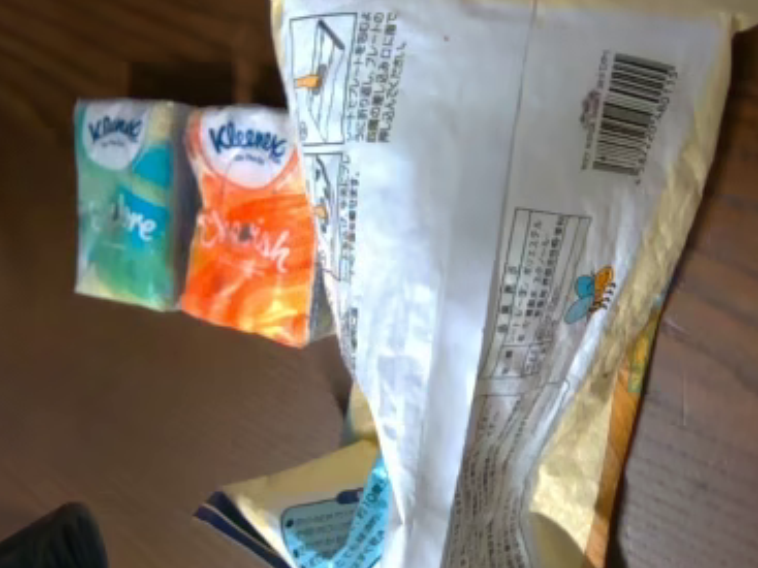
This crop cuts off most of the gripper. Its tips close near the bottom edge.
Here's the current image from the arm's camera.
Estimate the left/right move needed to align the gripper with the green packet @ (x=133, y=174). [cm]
10.1 cm to the left

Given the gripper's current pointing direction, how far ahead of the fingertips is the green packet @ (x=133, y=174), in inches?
roughly 6.1 in

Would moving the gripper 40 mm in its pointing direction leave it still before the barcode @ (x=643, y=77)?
yes

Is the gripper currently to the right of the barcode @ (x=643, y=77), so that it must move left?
no

